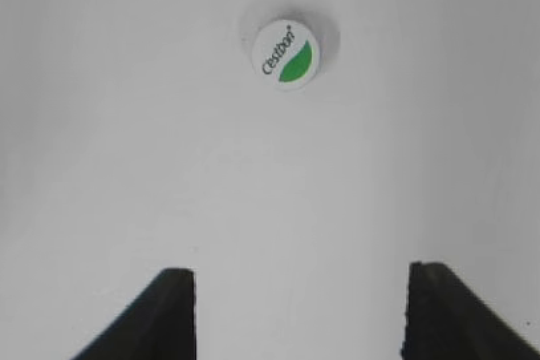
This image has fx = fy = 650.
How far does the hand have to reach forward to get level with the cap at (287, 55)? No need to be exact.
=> 18 centimeters from the fingertips.
